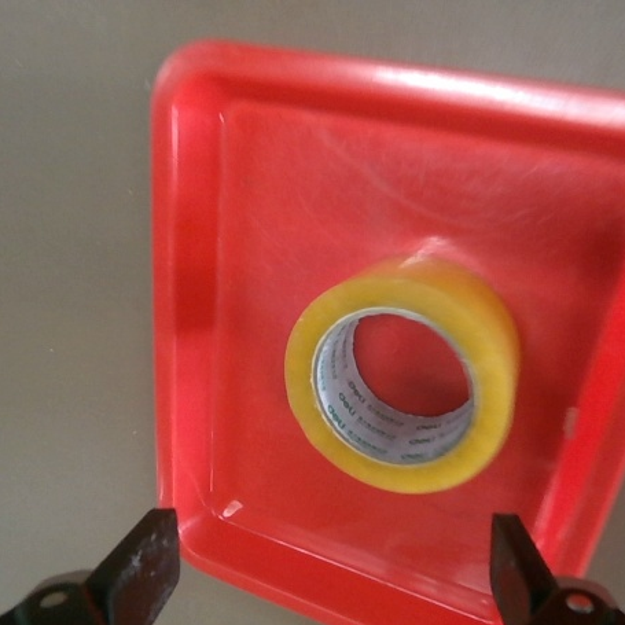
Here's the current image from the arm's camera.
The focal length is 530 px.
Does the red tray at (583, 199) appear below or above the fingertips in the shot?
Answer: above
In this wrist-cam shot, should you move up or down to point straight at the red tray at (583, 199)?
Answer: up
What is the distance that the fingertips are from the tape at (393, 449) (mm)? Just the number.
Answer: 114
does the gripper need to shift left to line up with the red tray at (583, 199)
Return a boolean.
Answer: false
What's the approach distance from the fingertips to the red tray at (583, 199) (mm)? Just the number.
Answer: 92
